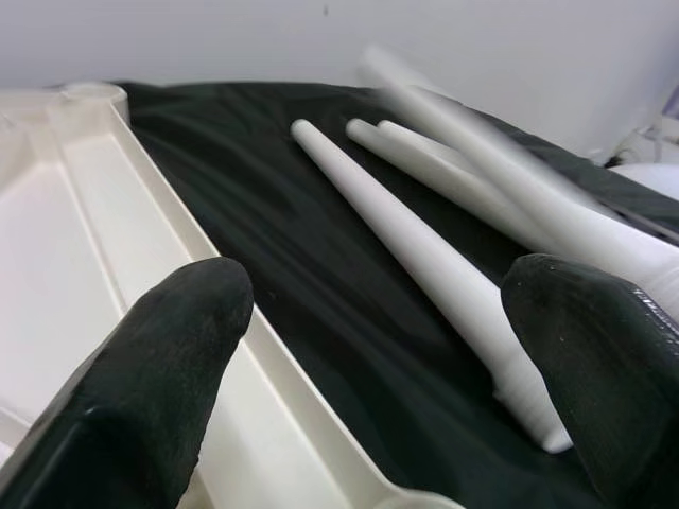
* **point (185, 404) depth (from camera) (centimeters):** 6.7
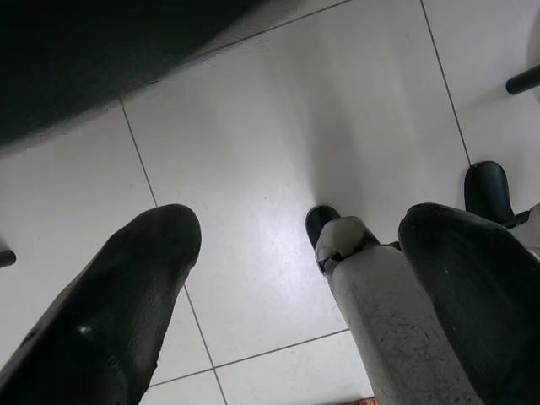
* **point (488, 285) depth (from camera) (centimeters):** 6.6
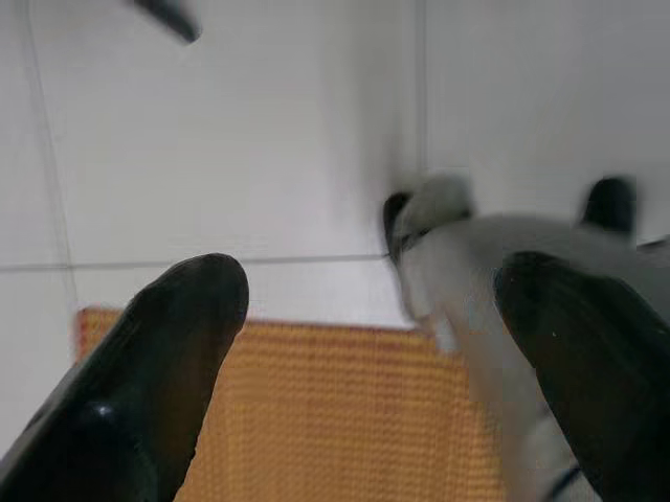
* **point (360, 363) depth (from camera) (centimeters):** 64.8
